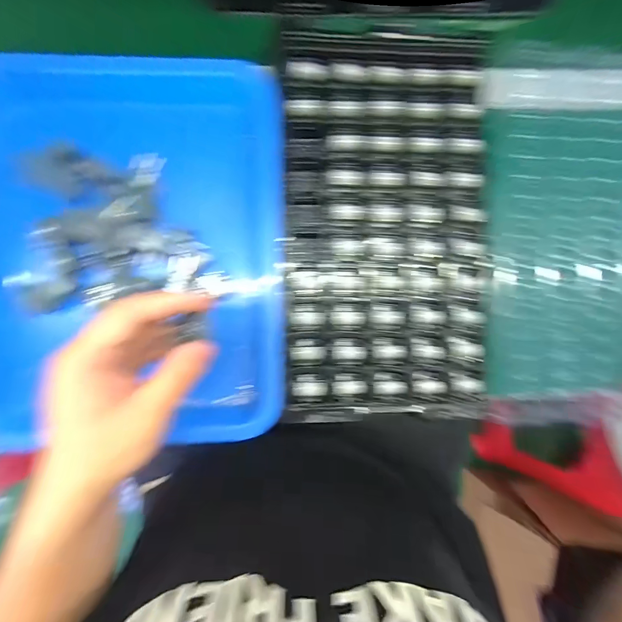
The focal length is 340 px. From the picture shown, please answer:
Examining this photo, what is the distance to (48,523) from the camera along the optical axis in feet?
0.688

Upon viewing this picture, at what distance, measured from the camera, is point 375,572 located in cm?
36.4

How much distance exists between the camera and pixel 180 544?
37.6 cm

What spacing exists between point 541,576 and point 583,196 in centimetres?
78.9

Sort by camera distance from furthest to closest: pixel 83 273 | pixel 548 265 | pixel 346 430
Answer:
1. pixel 346 430
2. pixel 548 265
3. pixel 83 273

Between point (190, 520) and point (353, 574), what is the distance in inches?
7.52

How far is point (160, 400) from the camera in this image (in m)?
0.216

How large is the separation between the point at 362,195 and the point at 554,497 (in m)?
0.853

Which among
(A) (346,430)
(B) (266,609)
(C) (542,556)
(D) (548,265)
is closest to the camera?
(B) (266,609)

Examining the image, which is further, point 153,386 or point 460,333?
point 460,333

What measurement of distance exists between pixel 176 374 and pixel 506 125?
37.7 cm

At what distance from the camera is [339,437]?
0.440 m

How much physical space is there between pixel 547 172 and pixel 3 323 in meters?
0.538

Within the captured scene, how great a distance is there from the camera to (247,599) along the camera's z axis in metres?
0.208

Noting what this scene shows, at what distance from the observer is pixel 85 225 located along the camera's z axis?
29.4cm

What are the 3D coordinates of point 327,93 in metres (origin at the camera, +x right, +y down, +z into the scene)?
(0.015, -0.200, 0.312)

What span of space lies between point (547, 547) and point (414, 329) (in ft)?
2.459

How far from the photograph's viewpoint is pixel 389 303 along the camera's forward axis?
326 mm

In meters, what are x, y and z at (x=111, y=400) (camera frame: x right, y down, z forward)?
(-0.118, 0.053, 0.202)

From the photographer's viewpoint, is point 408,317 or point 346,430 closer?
point 408,317

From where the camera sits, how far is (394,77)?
0.317 m

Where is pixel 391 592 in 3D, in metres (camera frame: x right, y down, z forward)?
(0.053, 0.186, 0.225)

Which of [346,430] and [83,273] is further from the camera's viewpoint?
[346,430]
